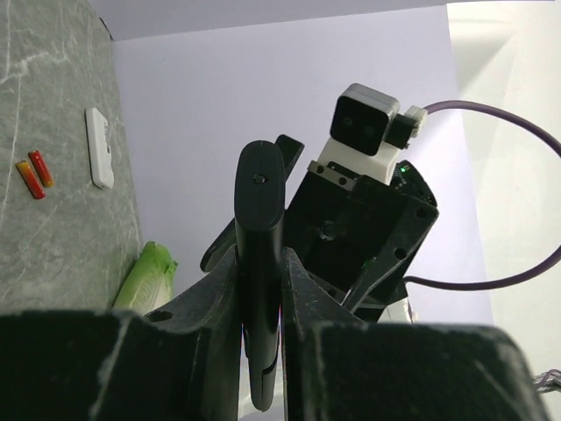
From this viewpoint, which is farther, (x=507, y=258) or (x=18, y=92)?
(x=507, y=258)

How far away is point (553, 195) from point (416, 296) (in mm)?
569

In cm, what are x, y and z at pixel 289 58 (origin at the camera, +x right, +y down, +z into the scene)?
(2.6, -39.4, 87.2)

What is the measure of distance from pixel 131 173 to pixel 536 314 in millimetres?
1199

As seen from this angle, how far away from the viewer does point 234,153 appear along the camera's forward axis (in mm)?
835

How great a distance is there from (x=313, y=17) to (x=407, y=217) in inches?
32.75

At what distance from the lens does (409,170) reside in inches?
12.55

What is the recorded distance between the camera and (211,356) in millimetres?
64

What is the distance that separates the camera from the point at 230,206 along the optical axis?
0.823m

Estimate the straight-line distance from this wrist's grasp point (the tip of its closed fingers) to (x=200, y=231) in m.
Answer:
0.686

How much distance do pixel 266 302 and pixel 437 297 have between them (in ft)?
3.009

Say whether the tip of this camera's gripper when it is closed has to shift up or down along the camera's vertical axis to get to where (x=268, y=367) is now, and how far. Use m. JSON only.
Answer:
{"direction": "down", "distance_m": 0.052}

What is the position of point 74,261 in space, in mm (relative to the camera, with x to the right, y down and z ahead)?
(-263, 63, 437)

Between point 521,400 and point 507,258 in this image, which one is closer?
point 521,400

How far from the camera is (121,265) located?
59.6 centimetres

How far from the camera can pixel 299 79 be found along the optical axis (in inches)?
34.26

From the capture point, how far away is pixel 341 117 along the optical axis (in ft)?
0.852

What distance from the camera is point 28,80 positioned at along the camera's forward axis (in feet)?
1.329

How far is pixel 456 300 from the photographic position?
90.9cm

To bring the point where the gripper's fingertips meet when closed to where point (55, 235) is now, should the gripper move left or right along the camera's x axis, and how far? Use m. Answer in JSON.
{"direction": "left", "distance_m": 0.259}

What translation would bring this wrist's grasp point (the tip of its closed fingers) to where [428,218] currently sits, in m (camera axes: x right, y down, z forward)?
(0.104, -0.014, 0.077)

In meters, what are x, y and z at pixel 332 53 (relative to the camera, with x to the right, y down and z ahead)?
(0.138, -0.414, 0.886)

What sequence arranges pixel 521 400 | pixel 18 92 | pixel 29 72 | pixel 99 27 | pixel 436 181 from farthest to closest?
pixel 436 181, pixel 99 27, pixel 29 72, pixel 18 92, pixel 521 400

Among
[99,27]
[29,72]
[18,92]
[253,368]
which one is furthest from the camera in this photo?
[99,27]

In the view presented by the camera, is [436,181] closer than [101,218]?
No

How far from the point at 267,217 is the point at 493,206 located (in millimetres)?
1115

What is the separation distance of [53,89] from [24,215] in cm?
20.7
